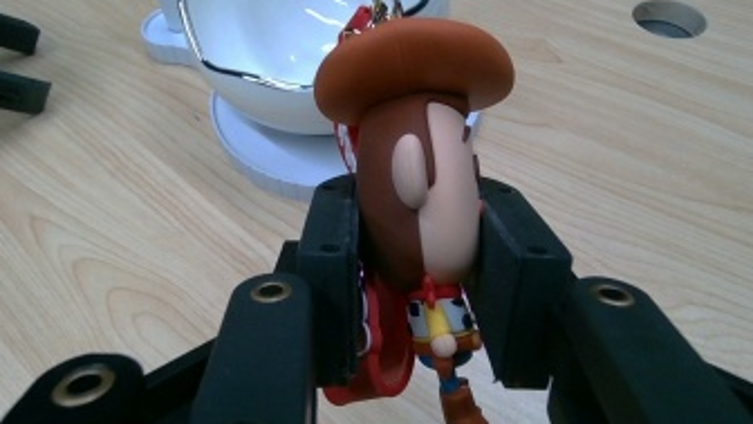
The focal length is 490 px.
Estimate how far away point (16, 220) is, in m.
0.27
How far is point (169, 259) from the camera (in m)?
0.25
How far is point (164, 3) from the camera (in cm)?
33.6
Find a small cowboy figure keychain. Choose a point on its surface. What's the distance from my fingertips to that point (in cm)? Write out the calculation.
Where the fingertips would meet: pixel (412, 227), depth: about 11.2 cm
Small cowboy figure keychain: pixel (411, 70), depth: about 8.8 cm
Forward = object depth - fingertip depth = 8.8 - 11.2 = -2.4 cm
Right of the fingertips: about -0.2 cm
Down from the fingertips: about -3.0 cm
Total distance = sqrt(forward^2 + right^2 + down^2) = sqrt((-2.4)^2 + (-0.2)^2 + (-3.0)^2) = 3.8 cm
